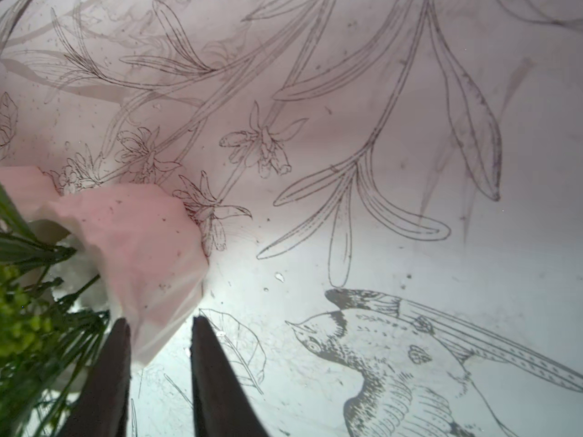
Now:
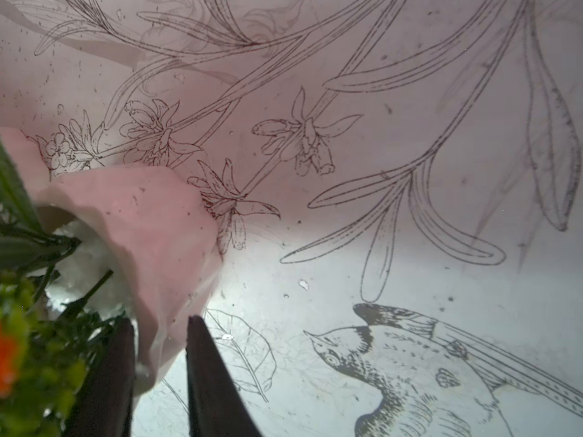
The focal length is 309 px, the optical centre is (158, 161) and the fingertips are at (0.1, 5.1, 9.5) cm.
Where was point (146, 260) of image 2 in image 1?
[117, 255]
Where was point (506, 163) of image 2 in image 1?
[436, 144]
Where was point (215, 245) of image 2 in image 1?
[199, 248]
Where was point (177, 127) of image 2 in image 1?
[159, 149]
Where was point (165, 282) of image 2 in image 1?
[136, 273]
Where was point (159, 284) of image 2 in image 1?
[129, 275]
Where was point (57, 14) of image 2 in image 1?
[59, 68]
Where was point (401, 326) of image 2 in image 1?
[369, 307]
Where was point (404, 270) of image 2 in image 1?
[364, 254]
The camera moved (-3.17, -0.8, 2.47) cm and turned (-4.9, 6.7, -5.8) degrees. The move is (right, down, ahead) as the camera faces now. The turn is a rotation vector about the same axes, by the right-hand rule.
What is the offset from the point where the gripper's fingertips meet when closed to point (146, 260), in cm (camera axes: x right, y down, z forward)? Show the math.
Match in image 1: (117, 255)
Lens distortion: small
Corrected for the turn = (117, 255) rotated by (4.9, -6.7, 5.8) degrees = (73, 222)
Parallax in x = 73 - 146 = -73 px
Pixels from centre = 73 - 158 = -85 px
Depth = (focal length * move right - pixels from centre * move ahead) / parallax = (309 * (-3.17) - (-85) * 2.47) / (-73) = (-979.53 - (-209.95)) / (-73) = -769.58 / (-73) = 10.5 cm
Right of the camera: about -0.4 cm
Down from the camera: about 3.1 cm
From the fingertips = (right, down, depth) - fingertips = (-0.4, 3.1, 10.5) - (0.1, 5.1, 9.5) = (-0.5, -2.0, 1.0) cm
Would the fingertips close on that exact spot? no
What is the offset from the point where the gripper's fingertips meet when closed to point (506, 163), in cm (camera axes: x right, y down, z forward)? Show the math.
Match in image 1: (436, 144)
Lens distortion: small
Corrected for the turn = (436, 144) rotated by (4.9, -6.7, 5.8) degrees = (379, 144)
Parallax in x = 379 - 506 = -127 px
Pixels from centre = 379 - 158 = 221 px
Depth = (focal length * move right - pixels from centre * move ahead) / parallax = (309 * (-3.17) - 221 * 2.47) / (-127) = (-979.53 - 545.87) / (-127) = -1525.4 / (-127) = 12.0 cm
Right of the camera = (x - centre x) * depth / focal length = (506 - 158) * 12.0 / 309 = 13.5 cm
Down from the camera = (y - centre y) * depth / focal length = (163 - 161) * 12.0 / 309 = 0.1 cm
From the fingertips = (right, down, depth) - fingertips = (13.5, 0.1, 12.0) - (0.1, 5.1, 9.5) = (13.4, -5.0, 2.5) cm
Would the fingertips close on that exact spot? no
